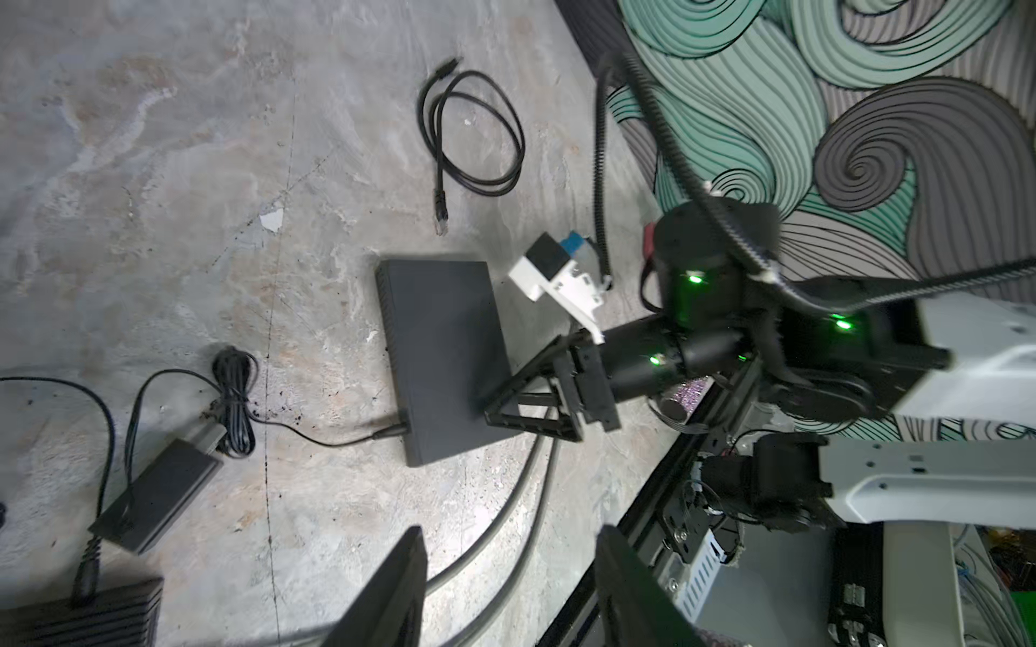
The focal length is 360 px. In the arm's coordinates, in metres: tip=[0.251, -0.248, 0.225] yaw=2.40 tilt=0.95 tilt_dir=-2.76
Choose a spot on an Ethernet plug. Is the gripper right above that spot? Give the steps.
Ethernet plug: pixel (443, 222)
Going straight down, the gripper lands at: (353, 502)
Error right in the picture ≈ 0.053 m
Error up in the picture ≈ 0.245 m
Picture right, in the arm's axes = (cos(yaw), sin(yaw)) = (cos(2.40), sin(2.40)) = (-0.737, 0.675)
Picture up, in the arm's axes = (-sin(yaw), cos(yaw)) = (-0.675, -0.737)
Move = error right × picture right + error up × picture up = 0.053 × (-0.737, 0.675) + 0.245 × (-0.675, -0.737) = (-0.204, -0.145) m
Target = tip + move = (0.251, -0.248) + (-0.204, -0.145) = (0.047, -0.393) m
Length of the move = √((-0.204)² + (-0.145)²) = 0.250 m
Lined up (within 0.02 m)? 0.250 ≥ 0.02, so no
